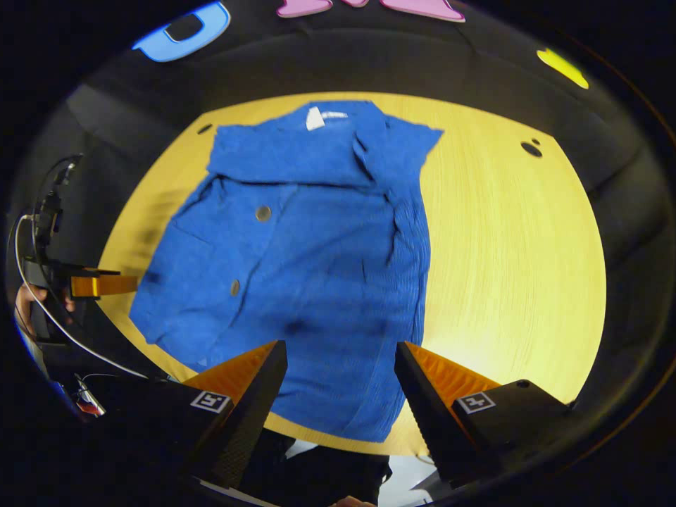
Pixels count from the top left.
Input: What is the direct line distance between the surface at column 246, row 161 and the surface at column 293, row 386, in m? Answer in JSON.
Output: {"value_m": 0.379}
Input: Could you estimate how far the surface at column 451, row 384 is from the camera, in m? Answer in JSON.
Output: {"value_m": 0.082}
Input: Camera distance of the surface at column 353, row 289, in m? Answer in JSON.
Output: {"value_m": 0.237}
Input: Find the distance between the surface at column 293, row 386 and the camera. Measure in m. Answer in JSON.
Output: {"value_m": 0.201}
